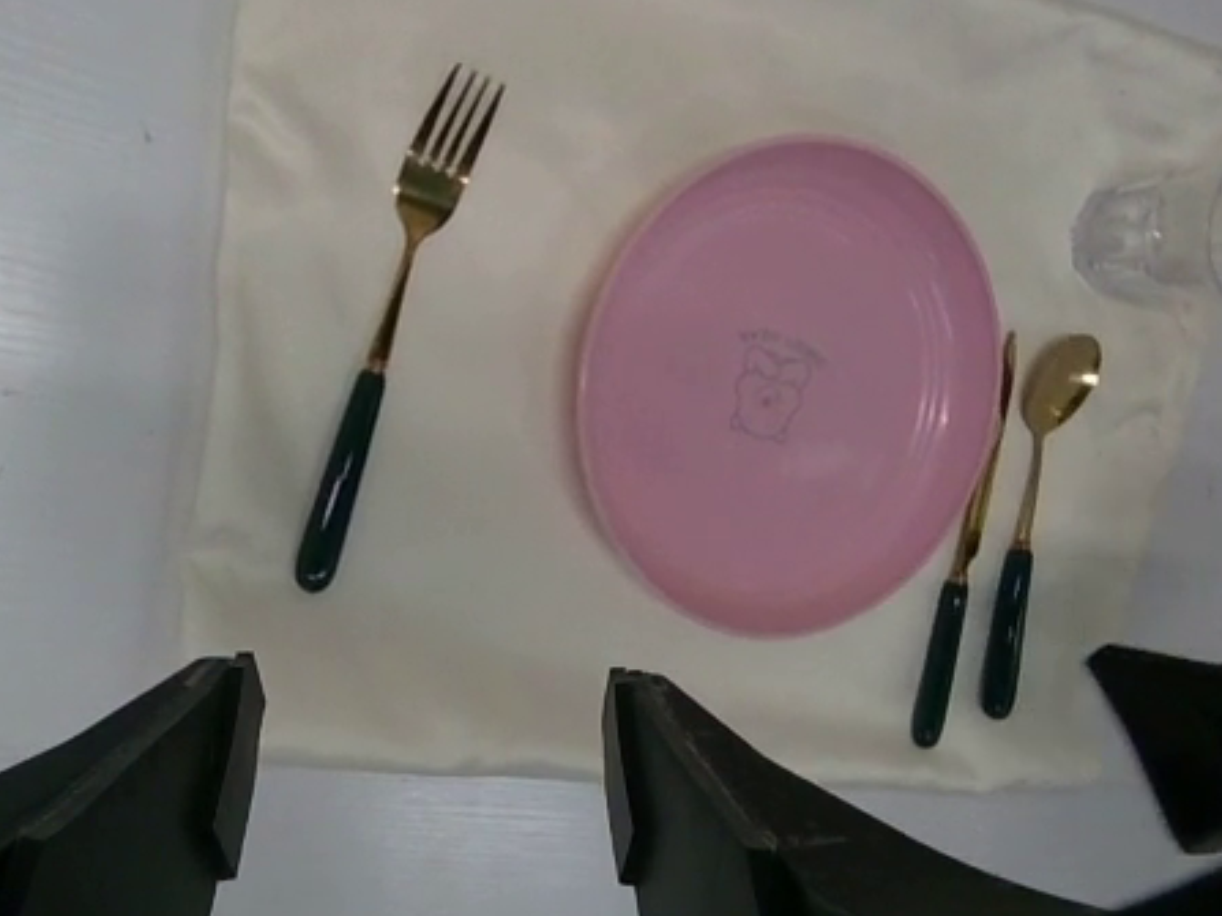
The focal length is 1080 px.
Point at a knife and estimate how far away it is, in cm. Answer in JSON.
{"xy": [949, 608], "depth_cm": 50.3}
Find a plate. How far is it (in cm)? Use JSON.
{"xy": [791, 343], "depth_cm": 44.5}
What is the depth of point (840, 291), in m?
0.447
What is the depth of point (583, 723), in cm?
45.0
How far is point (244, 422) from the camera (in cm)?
38.0
